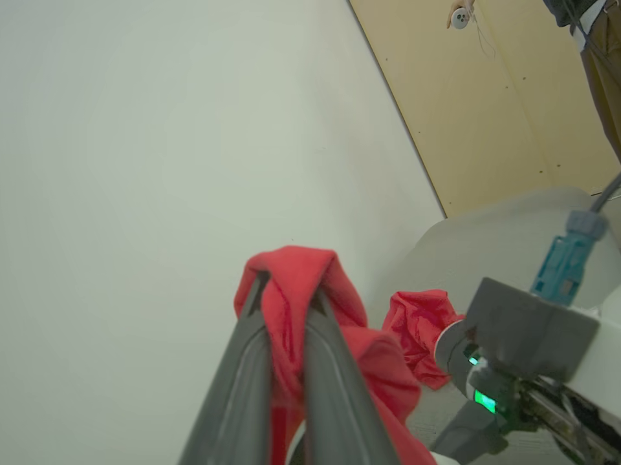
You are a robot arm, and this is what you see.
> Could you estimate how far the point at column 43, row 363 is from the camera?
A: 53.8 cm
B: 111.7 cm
A
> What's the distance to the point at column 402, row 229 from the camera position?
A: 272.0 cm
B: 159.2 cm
B
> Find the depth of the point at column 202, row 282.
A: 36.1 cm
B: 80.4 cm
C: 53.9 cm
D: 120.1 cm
B
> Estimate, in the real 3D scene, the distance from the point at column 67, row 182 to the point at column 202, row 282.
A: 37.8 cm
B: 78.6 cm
A
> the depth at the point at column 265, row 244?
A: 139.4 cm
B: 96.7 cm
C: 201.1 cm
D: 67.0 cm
B
